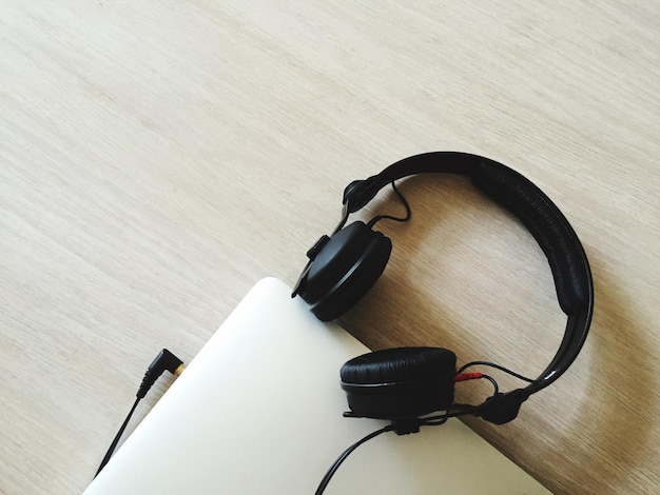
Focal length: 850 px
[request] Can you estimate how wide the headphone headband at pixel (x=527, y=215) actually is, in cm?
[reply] 15.0 cm
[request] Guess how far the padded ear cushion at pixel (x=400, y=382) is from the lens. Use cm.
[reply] 48.4 cm
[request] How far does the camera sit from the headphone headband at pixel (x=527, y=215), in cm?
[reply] 55.8 cm
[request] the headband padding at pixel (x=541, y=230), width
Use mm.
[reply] 23 mm
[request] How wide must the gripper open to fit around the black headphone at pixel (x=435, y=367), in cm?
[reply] 16.5 cm
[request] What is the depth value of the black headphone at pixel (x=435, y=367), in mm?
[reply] 489 mm
